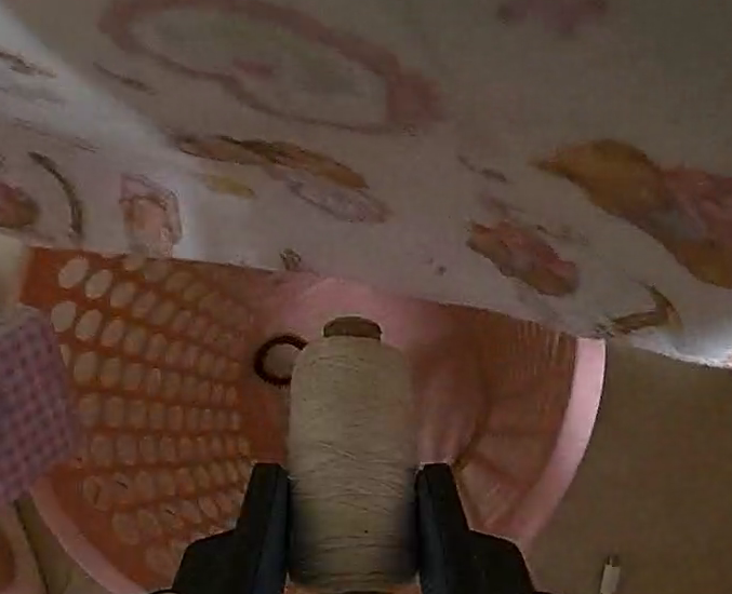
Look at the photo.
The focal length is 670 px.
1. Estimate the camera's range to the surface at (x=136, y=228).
7.3in
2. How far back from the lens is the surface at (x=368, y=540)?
4.1in
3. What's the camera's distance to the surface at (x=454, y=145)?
2.9in
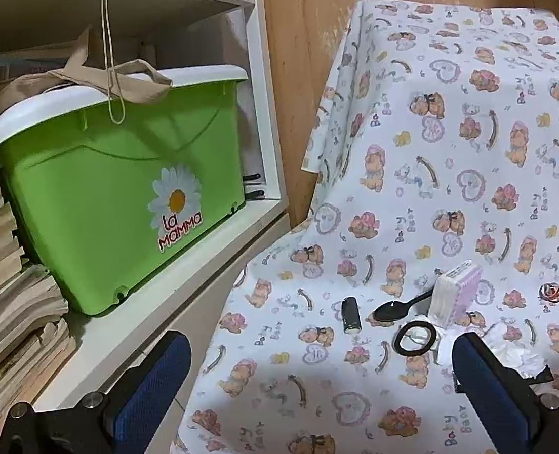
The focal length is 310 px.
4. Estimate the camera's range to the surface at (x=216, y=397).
9.9in
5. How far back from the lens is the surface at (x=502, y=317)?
10.5in
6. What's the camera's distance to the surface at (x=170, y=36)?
24.1in
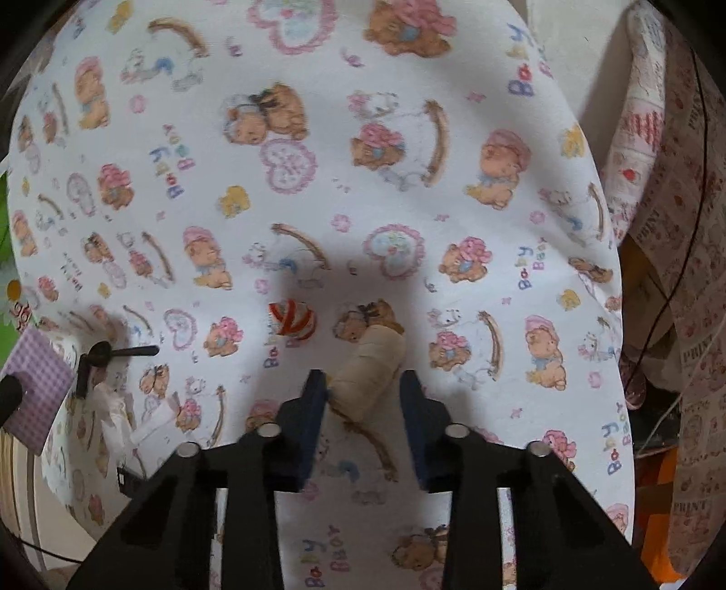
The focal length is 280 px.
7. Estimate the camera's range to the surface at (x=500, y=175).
4.4in
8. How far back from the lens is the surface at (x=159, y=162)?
3.9in
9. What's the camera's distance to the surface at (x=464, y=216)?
5.4in
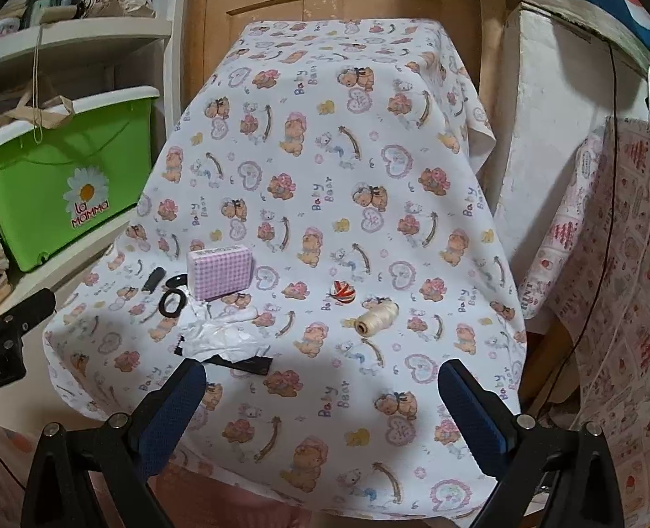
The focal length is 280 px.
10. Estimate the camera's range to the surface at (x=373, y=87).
9.5in
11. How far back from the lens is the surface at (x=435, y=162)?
10.0in
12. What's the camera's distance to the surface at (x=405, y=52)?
10.8in
